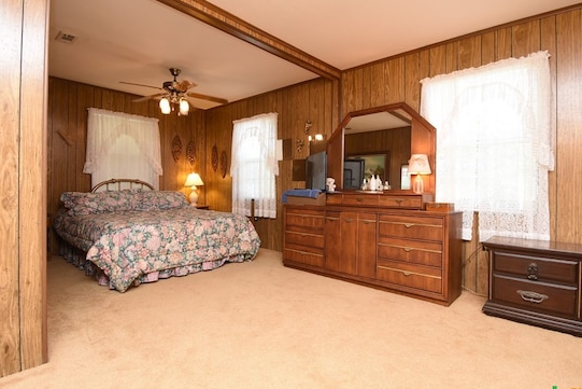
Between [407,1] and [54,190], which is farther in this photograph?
[54,190]

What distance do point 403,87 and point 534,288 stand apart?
2319 millimetres

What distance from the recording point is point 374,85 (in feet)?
12.7

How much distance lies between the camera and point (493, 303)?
8.57 ft

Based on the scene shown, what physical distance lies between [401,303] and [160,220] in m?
2.70

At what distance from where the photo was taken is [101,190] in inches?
202

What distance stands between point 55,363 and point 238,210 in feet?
13.0

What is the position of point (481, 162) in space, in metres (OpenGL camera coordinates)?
(1.82, 0.31, -3.08)

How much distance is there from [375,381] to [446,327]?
3.17 feet

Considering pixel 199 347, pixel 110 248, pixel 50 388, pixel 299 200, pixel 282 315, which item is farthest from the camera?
pixel 299 200

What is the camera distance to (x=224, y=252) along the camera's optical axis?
4.09 metres

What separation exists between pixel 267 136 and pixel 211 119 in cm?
171

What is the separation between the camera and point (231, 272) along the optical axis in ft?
12.7

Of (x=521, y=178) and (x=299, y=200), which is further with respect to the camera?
(x=299, y=200)

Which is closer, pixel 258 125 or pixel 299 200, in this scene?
pixel 299 200

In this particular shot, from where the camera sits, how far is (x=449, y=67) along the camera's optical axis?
3.31m

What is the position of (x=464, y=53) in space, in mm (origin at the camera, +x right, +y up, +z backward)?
(1738, 1416, -3210)

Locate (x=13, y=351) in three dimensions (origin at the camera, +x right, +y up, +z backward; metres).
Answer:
(-1.48, -0.84, -1.78)

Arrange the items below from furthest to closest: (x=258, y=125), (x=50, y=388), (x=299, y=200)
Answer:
1. (x=258, y=125)
2. (x=299, y=200)
3. (x=50, y=388)

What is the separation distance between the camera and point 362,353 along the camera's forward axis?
78.8 inches

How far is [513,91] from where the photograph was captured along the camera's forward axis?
114 inches

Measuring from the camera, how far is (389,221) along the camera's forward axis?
10.4 ft

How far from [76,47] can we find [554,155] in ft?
16.1
